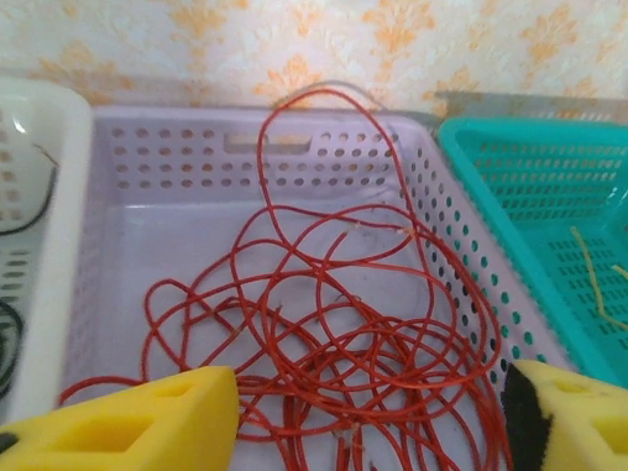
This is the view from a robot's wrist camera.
**What distance is the white basket at (30, 124) from the robot's fingertips?
A) 29.3cm
B) 18.9cm
C) 12.2cm**
A

